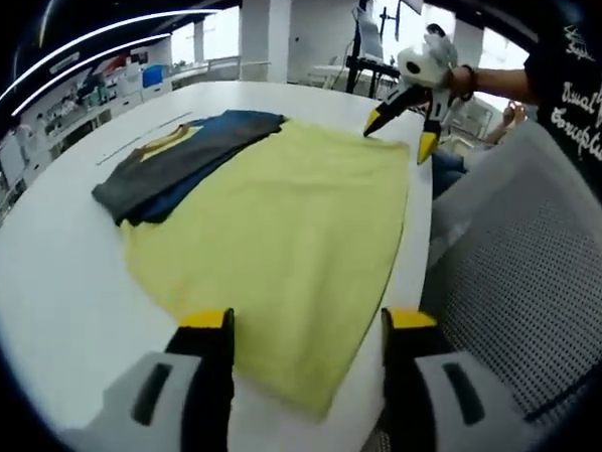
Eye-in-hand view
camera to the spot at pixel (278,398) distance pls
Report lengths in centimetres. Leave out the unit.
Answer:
9.5
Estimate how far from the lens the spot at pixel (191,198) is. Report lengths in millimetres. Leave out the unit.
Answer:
212
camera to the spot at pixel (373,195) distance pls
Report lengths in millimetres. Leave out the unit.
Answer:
227
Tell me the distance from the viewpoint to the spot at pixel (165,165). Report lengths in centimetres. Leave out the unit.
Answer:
24.9
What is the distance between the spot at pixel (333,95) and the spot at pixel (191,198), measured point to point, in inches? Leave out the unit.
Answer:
23.9
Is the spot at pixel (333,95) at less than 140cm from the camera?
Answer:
Yes
